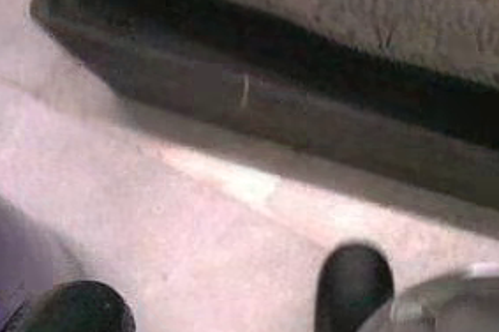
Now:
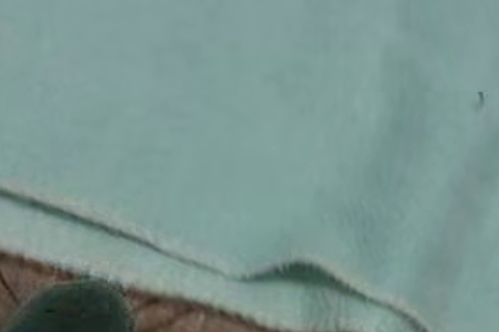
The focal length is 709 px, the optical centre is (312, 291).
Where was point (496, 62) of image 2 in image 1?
out of view
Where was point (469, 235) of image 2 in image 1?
out of view
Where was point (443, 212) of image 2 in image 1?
out of view
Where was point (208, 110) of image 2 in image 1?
out of view
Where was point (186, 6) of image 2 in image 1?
out of view
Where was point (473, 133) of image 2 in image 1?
out of view
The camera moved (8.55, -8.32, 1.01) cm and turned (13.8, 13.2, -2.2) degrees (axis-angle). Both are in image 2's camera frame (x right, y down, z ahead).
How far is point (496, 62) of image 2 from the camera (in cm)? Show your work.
Match in image 1: out of view, so can't triangulate
Depth ≈ 26.9 cm
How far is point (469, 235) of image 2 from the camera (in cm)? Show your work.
Match in image 1: out of view, so can't triangulate
Depth ≈ 25.0 cm
